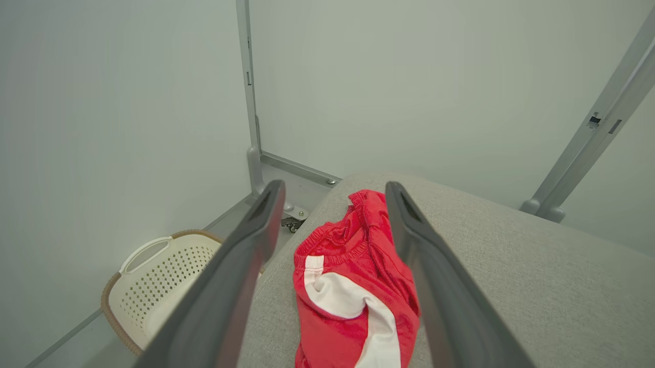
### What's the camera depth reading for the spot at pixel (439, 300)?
2.4 inches.

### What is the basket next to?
The basket is next to the grey surface that the red clothing lies on.

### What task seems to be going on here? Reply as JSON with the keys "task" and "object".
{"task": "handling or folding laundry", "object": "red and white garment"}

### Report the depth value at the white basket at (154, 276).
21.6 inches.

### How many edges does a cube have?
12 edges

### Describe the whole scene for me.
A red garment with white parts lies on a grey, speckled surface, between the two dark fingers of a gripper. A pale basket with holes and a brown rim stands to the left. Plain pale panels with metal frame posts enclose the area.

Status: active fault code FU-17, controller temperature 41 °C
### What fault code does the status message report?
FU-17

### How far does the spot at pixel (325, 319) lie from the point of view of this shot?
9.5 inches.

